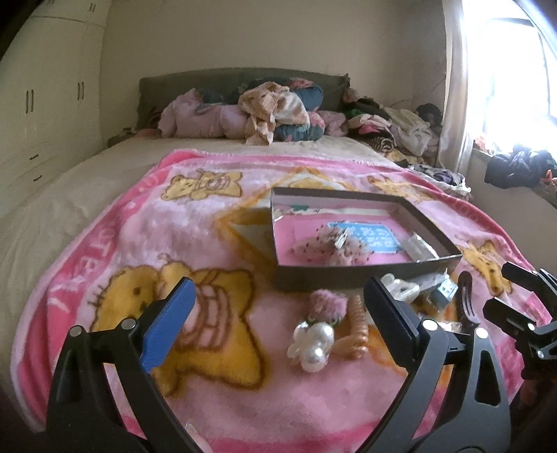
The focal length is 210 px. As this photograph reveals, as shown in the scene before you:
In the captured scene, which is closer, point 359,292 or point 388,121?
point 359,292

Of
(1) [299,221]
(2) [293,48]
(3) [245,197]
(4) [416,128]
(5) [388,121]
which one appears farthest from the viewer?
(2) [293,48]

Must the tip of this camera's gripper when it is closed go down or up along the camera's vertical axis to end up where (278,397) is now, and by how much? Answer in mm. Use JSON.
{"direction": "down", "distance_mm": 109}

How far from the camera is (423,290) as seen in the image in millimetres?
210

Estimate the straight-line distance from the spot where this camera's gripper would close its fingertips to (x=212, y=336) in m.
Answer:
0.105

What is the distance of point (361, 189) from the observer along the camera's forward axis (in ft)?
1.832

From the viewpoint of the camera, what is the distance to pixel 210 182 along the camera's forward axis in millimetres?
517

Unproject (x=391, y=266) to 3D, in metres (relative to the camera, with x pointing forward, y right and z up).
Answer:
(0.227, 0.136, -0.053)

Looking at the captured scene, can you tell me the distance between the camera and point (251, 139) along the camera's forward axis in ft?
3.515

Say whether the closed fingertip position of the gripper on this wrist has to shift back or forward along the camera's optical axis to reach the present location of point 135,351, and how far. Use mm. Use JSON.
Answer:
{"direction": "back", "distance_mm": 80}

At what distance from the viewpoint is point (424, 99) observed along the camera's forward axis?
1639 mm

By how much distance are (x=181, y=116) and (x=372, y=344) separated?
1559mm

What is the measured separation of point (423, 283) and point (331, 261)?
12.6 cm

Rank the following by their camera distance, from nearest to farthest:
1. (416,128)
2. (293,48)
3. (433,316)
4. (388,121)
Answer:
(433,316), (416,128), (388,121), (293,48)

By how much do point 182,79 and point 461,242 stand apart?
2334 mm

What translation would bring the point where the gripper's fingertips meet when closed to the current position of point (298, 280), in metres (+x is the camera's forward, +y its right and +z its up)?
(0.098, 0.023, -0.029)

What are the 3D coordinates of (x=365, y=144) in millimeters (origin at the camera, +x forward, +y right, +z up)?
(1530, 695, 612)

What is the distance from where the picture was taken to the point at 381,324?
82 mm

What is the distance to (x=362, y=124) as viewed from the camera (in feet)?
4.937

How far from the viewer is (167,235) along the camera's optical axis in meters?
0.310

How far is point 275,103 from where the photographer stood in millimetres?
1093

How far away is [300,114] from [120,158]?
3.356ft

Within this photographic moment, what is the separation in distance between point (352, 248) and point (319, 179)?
0.346 metres

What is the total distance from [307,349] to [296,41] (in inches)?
97.29

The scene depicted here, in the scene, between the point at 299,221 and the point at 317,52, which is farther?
the point at 317,52

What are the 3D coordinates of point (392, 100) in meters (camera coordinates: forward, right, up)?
(1.924, 1.320, 1.396)

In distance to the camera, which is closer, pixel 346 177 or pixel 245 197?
pixel 245 197
